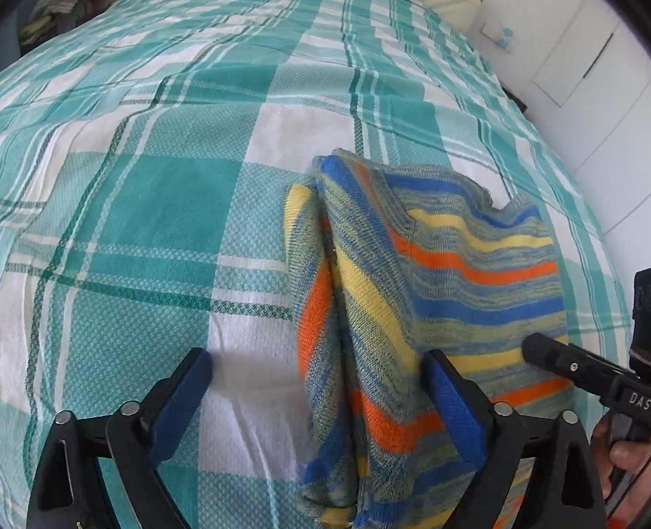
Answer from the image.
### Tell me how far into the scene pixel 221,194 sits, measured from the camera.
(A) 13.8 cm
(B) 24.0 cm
A

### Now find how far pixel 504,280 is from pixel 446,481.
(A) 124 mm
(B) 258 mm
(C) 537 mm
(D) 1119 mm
A

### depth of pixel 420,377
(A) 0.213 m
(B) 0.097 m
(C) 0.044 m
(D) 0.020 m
B

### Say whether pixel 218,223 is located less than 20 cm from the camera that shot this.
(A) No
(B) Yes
B

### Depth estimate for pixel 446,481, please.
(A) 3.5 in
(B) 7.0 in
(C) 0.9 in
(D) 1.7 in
A

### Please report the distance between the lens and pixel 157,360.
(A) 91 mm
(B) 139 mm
A

